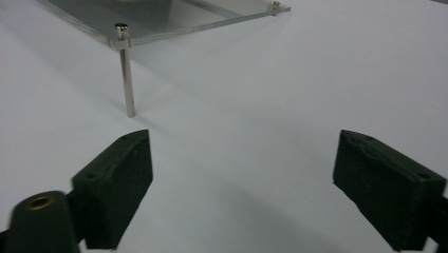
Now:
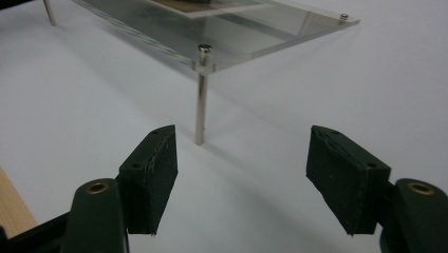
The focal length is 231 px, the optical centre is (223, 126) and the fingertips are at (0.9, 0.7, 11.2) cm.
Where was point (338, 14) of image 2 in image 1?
[271, 1]
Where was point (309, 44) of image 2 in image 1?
[242, 28]
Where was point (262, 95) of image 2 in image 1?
[192, 72]
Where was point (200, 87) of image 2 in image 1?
[122, 61]
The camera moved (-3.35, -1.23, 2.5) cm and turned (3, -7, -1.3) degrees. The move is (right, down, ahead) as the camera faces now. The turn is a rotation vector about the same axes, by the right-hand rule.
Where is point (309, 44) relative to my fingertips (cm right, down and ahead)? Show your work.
Match in image 1: (242, 28)
Lens distortion: small
Corrected for the turn = (242, 28) rotated by (-3, 7, 1.3) degrees = (272, 41)
Disparity in x = 272 - 309 = -37 px
Pixels from centre = 272 - 223 = 49 px
Depth = (focal length × move right - pixels from centre × move ahead) / disparity = (231 × (-3.35) - 49 × 2.5) / (-37) = (-773.85 - 122.5) / (-37) = -896.35 / (-37) = 24.2 cm
Right of the camera = (x - centre x) × depth / focal length = (309 - 223) × 24.2 / 231 = 9.0 cm
Down from the camera = (y - centre y) × depth / focal length = (44 - 126) × 24.2 / 231 = -8.6 cm
Offset = (right, down, depth) - fingertips = (9.0, -8.6, 24.2) - (0.9, 0.7, 11.2) = (8.1, -9.3, 13.0) cm
Between the fingers? no
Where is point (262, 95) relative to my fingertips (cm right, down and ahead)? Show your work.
Match in image 1: (192, 72)
Lens distortion: small
Corrected for the turn = (192, 72) rotated by (-3, 7, 1.3) degrees = (222, 85)
Disparity in x = 222 - 262 = -40 px
Pixels from centre = 222 - 223 = -1 px
Depth = (focal length × move right - pixels from centre × move ahead) / disparity = (231 × (-3.35) - (-1) × 2.5) / (-40) = (-773.85 - (-2.5)) / (-40) = -771.35 / (-40) = 19.3 cm
Right of the camera = (x - centre x) × depth / focal length = (262 - 223) × 19.3 / 231 = 3.3 cm
Down from the camera = (y - centre y) × depth / focal length = (95 - 126) × 19.3 / 231 = -2.6 cm
Offset = (right, down, depth) - fingertips = (3.3, -2.6, 19.3) - (0.9, 0.7, 11.2) = (2.4, -3.3, 8.1) cm
Between the fingers? no
